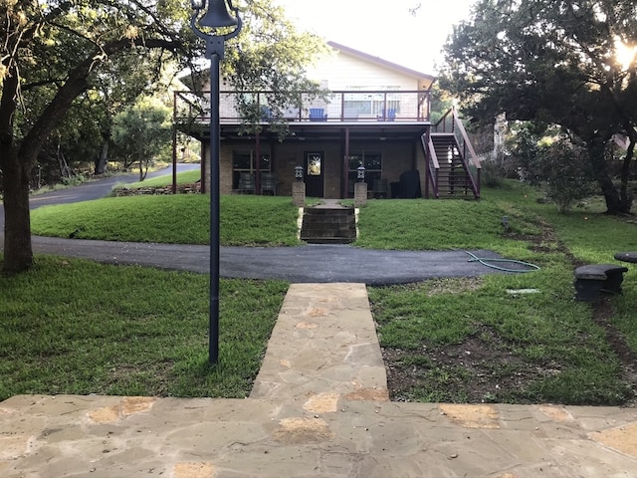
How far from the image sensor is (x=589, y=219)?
45.8 ft

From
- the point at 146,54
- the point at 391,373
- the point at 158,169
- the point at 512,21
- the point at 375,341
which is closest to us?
the point at 391,373

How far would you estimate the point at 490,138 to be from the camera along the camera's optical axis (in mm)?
25453

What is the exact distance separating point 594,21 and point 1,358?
47.9 feet

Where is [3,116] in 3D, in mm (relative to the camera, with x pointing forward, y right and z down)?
(7664, -5055, -1972)

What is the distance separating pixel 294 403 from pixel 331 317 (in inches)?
86.2

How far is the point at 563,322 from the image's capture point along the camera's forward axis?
534 cm

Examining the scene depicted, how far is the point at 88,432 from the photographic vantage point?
3.12 meters

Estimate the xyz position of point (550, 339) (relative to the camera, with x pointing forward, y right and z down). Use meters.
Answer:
(4.85, 2.36, 1.02)

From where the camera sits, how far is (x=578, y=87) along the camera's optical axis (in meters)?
14.0

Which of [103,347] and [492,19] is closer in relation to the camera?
[103,347]

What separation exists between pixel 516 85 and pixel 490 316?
1182cm

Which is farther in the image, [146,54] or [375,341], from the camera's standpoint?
[146,54]

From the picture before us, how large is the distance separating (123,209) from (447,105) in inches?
1398

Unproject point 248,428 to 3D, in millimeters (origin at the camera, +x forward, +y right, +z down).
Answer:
(3186, -468, 1265)

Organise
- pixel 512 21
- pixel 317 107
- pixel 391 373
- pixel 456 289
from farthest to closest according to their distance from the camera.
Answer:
1. pixel 317 107
2. pixel 512 21
3. pixel 456 289
4. pixel 391 373

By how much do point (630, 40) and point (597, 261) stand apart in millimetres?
6791

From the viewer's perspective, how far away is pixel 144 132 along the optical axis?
23875mm

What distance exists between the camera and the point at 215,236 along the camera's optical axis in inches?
161

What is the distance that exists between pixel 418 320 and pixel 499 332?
0.88 meters

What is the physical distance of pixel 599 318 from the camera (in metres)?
5.49

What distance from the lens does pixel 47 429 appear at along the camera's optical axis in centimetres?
318

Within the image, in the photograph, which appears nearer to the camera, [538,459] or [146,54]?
[538,459]
